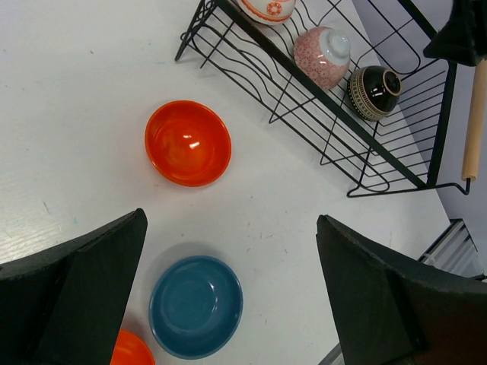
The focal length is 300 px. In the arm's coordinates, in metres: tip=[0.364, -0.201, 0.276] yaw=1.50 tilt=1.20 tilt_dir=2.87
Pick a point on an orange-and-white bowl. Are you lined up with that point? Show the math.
Orange-and-white bowl: at (266, 11)
Where the gripper would land if lowered vertically: (140, 246)
Error right in the image ≈ 0.147 m
Error up in the image ≈ 0.376 m
Image right, in the arm's axes = (cos(yaw), sin(yaw)) = (cos(1.50), sin(1.50)) = (0.071, 0.997)
Image up, in the arm's axes = (-sin(yaw), cos(yaw)) = (-0.997, 0.071)
Move = error right × image right + error up × image up = 0.147 × (0.071, 0.997) + 0.376 × (-0.997, 0.071) = (-0.364, 0.173) m
Goal = tip + move = (0.364, -0.201) + (-0.364, 0.173) = (0.000, -0.028) m
Length of the move = √((-0.364)² + 0.173²) = 0.403 m
Lined up (within 0.02 m)? 0.403 ≥ 0.02, so no
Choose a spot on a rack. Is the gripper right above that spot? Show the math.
Rack: at (261, 66)
Where the gripper would land if lowered vertically: (140, 246)
Error right in the image ≈ 0.165 m
Error up in the image ≈ 0.311 m
Image right, in the arm's axes = (cos(yaw), sin(yaw)) = (cos(1.50), sin(1.50)) = (0.071, 0.997)
Image up, in the arm's axes = (-sin(yaw), cos(yaw)) = (-0.997, 0.071)
Move = error right × image right + error up × image up = 0.165 × (0.071, 0.997) + 0.311 × (-0.997, 0.071) = (-0.298, 0.187) m
Goal = tip + move = (0.364, -0.201) + (-0.298, 0.187) = (0.066, -0.014) m
Length of the move = √((-0.298)² + 0.187²) = 0.352 m
Lined up (within 0.02 m)? 0.352 ≥ 0.02, so no
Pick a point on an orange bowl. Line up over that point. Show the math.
Orange bowl: at (188, 144)
Where the gripper would land if lowered vertically: (140, 246)
Error right in the image ≈ 0.044 m
Error up in the image ≈ 0.134 m
Image right, in the arm's axes = (cos(yaw), sin(yaw)) = (cos(1.50), sin(1.50)) = (0.071, 0.997)
Image up, in the arm's axes = (-sin(yaw), cos(yaw)) = (-0.997, 0.071)
Move = error right × image right + error up × image up = 0.044 × (0.071, 0.997) + 0.134 × (-0.997, 0.071) = (-0.130, 0.053) m
Goal = tip + move = (0.364, -0.201) + (-0.130, 0.053) = (0.234, -0.148) m
Length of the move = √((-0.130)² + 0.053²) = 0.140 m
Lined up to begin with (within 0.02 m)? 0.140 ≥ 0.02, so no
